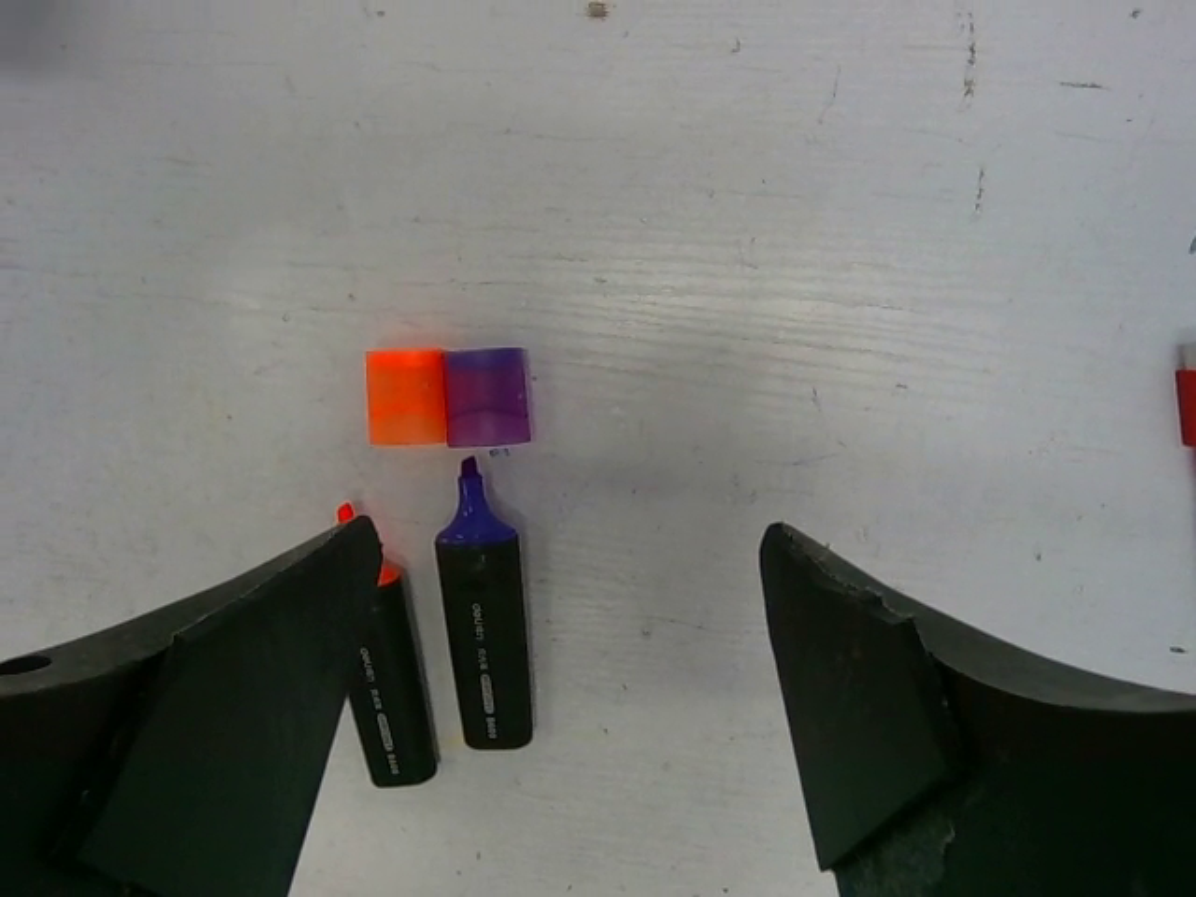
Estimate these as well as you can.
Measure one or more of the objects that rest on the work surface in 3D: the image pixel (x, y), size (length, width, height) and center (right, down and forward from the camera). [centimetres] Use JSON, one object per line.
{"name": "purple highlighter", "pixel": [479, 559], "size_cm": [9.6, 2.6, 1.7], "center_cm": [-3.6, 5.2, 24.2]}

